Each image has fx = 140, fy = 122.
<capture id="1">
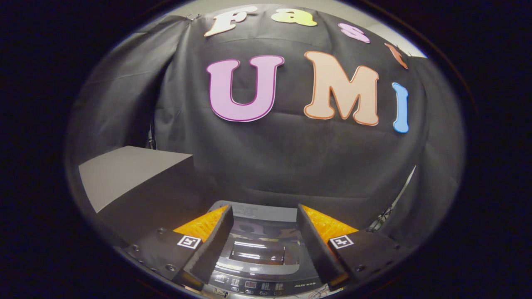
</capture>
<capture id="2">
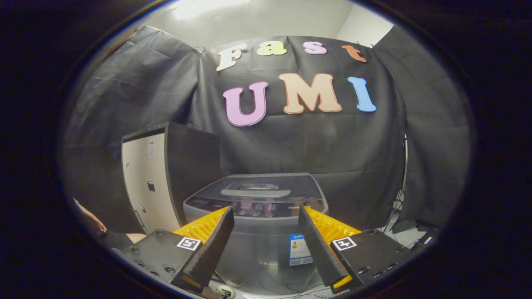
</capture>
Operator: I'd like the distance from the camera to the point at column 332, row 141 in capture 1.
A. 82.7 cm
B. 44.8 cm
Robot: B
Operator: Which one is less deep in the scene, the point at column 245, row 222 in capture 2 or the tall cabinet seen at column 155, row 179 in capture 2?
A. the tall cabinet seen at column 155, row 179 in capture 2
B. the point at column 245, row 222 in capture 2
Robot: B
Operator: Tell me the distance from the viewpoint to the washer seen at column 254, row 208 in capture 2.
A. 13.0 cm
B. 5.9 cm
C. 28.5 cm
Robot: C
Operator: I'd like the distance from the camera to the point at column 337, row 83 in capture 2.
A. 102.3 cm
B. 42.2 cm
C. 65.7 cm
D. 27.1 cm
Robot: C
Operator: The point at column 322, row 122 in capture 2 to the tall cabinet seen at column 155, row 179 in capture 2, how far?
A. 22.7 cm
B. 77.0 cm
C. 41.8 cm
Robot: B
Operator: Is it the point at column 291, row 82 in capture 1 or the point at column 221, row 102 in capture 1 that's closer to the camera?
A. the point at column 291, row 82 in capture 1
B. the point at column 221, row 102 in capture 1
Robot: A
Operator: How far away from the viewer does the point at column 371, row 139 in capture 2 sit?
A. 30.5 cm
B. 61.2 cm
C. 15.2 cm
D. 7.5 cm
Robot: B
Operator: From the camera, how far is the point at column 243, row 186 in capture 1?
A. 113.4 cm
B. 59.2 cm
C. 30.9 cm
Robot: B
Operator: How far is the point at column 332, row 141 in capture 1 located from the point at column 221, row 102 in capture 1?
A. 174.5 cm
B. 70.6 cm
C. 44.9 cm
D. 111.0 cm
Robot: C
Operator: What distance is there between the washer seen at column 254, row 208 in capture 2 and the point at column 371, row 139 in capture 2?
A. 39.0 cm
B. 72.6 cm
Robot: B
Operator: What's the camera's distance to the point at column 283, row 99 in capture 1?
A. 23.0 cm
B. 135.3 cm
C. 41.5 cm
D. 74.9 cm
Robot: C
